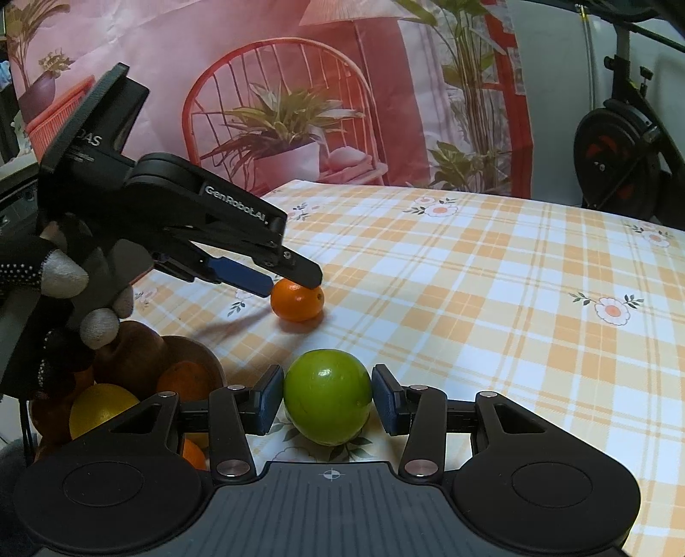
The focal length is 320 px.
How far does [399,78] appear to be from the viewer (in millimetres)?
573

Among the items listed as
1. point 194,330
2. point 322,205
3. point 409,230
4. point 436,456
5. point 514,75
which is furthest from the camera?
point 514,75

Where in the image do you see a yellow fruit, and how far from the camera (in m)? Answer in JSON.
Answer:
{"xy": [100, 407], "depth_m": 0.141}

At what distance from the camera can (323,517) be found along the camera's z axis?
45mm

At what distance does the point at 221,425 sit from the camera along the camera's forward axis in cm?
7.4

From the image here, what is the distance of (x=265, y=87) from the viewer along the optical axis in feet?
1.718

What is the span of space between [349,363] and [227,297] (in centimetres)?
21.1

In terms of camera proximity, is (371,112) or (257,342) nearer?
(257,342)

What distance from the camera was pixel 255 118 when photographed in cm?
55.4

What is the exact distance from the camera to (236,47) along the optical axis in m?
0.458

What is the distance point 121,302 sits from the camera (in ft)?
0.495

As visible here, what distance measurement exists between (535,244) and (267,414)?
0.270m

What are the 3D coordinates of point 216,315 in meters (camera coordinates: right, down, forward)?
(-0.105, 0.015, 0.288)

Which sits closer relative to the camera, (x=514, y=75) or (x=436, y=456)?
(x=436, y=456)

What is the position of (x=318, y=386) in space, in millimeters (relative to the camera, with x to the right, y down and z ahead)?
(-4, 34, 122)

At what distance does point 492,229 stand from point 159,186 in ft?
0.949

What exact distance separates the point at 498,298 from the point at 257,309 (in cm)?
19.9

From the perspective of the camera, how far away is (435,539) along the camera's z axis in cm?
3.8
